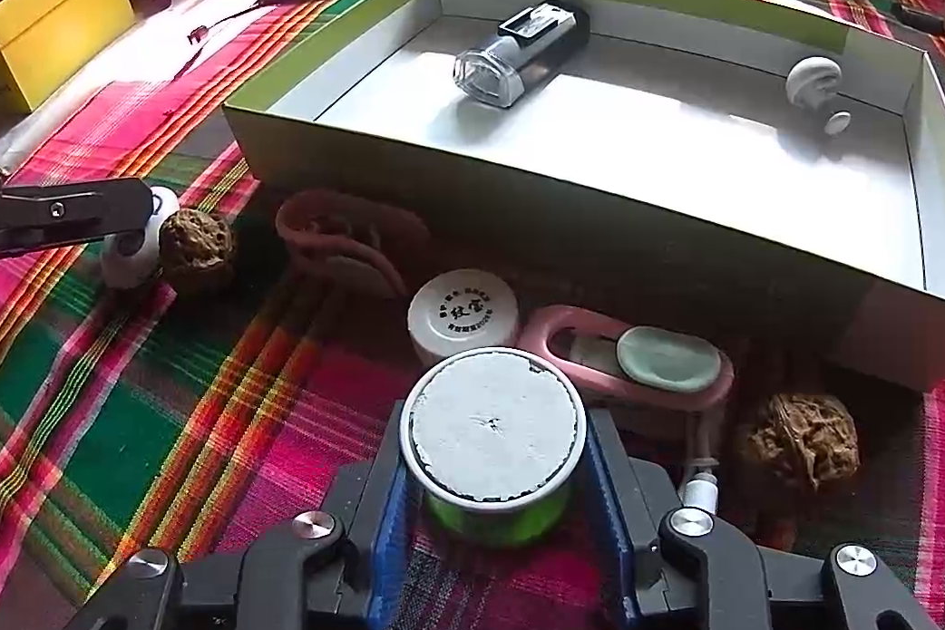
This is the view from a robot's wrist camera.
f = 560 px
The white lid at (494, 428) — how wide is it in reality? Tell me briefly.
About 0.034 m, judging by the image.
Measure how far the open grey box at (589, 233) and the pink case at (644, 364) are from each other. Tell me briefly.
About 0.039 m.
Measure the white round tin at (464, 315) to the torch at (521, 52), straight line. Tell me briefly.
approx 0.123 m
